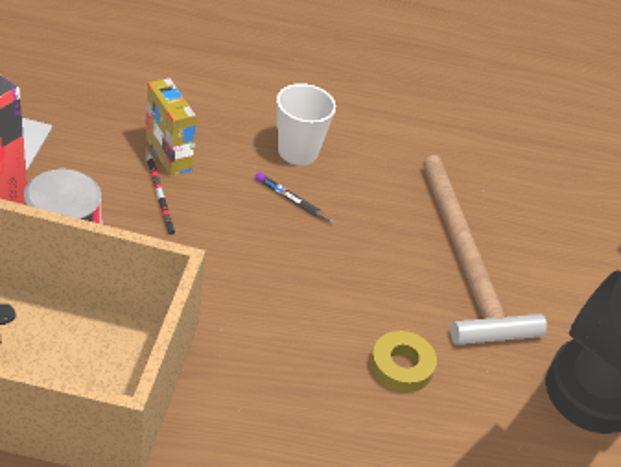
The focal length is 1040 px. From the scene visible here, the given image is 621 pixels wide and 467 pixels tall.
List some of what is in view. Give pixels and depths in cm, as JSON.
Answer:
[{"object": "box", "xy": [170, 126], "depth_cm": 124.7}, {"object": "cup", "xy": [297, 133], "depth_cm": 129.8}]

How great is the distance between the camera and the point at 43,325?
1.111 metres

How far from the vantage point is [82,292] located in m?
1.123

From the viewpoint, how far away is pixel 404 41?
61.69 inches

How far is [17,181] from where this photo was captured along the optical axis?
1.129m

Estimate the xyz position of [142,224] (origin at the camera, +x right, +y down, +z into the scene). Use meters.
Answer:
(-0.190, -0.009, 1.234)

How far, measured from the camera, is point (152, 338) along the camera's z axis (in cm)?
111.8

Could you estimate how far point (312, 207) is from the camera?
1.279 meters

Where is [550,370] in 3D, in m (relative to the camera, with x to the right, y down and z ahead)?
(0.268, 0.153, 1.139)

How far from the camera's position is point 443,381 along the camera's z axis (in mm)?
1133

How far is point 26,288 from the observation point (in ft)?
3.731
